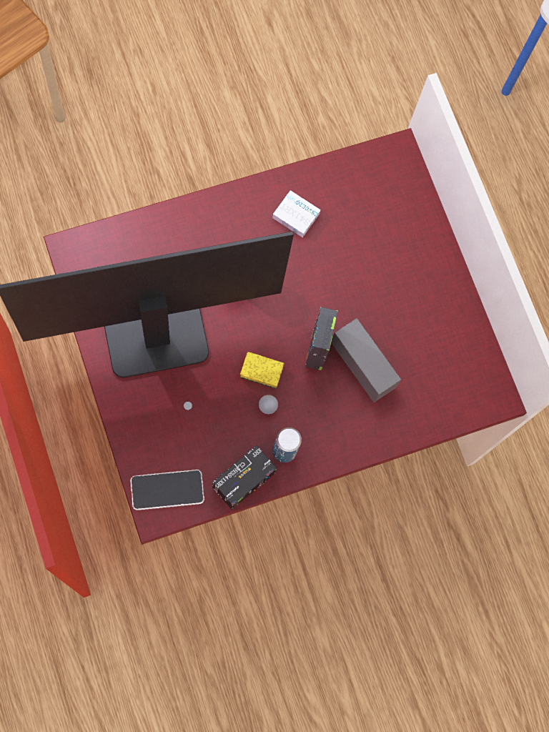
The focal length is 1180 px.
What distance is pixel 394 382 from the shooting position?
8.515ft

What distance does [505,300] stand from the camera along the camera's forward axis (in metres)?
2.585

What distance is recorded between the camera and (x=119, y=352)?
264.2 centimetres

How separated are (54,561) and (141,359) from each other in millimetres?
519

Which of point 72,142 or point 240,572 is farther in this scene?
point 72,142

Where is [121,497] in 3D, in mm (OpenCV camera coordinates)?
(-415, 357, 3198)

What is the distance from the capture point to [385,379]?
8.517ft

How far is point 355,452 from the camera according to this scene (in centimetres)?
262.8

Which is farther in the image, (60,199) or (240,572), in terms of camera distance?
(60,199)

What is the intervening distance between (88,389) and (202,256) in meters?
1.140

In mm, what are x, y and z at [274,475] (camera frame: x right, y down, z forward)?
(1, 242, 2602)

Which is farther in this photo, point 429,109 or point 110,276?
point 429,109

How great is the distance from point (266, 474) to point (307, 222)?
23.89 inches

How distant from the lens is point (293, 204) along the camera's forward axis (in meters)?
2.744

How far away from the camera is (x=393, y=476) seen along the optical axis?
3.262 meters

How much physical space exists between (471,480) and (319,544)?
0.461 metres

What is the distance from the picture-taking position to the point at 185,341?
265.9 cm
